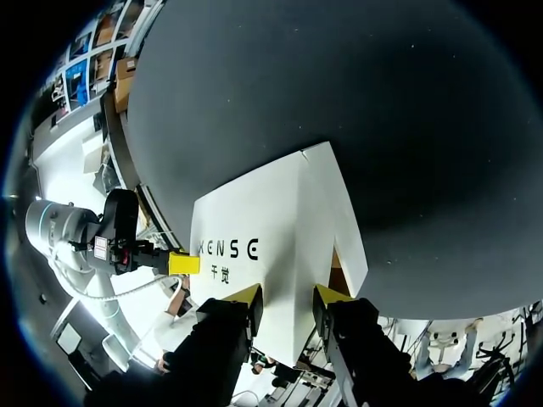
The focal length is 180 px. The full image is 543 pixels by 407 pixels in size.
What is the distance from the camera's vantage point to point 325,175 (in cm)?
12.8

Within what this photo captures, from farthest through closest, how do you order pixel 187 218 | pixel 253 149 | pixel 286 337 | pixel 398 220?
pixel 187 218, pixel 253 149, pixel 398 220, pixel 286 337

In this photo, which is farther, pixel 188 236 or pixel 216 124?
pixel 188 236

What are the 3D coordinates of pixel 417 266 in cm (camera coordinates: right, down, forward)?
(13.3, 4.9, 13.6)

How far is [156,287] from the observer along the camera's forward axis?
2.34 m

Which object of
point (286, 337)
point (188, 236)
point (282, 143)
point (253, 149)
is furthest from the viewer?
point (188, 236)

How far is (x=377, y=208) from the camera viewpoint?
0.14 meters

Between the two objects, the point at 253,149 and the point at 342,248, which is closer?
the point at 342,248

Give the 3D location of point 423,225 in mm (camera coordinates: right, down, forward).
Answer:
(117, 8, 116)

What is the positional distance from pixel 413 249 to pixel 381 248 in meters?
0.03

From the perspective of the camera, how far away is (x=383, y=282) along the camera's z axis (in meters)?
0.17

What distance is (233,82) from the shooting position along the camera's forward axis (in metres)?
0.14

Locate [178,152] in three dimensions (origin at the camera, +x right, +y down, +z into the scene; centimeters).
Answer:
(-19.8, -12.1, 27.6)

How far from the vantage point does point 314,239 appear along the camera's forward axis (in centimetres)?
11.7

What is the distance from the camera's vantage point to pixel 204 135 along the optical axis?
8.29 inches

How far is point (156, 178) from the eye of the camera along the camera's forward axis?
0.45m

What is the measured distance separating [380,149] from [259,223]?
0.11 metres

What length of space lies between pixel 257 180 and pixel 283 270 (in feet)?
0.24

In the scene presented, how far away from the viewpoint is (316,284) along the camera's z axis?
108 mm

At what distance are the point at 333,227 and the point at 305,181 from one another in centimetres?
4.2

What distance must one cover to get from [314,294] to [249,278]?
2.22 inches

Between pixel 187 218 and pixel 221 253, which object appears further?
pixel 187 218

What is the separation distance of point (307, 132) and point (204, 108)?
5.93 inches
